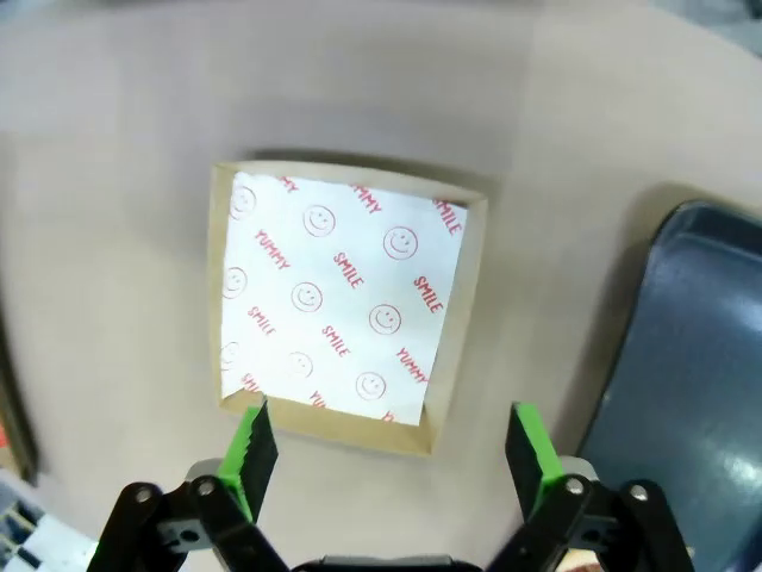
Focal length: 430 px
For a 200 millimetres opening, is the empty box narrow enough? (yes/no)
Yes

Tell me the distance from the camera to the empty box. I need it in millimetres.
Approximately 244 millimetres

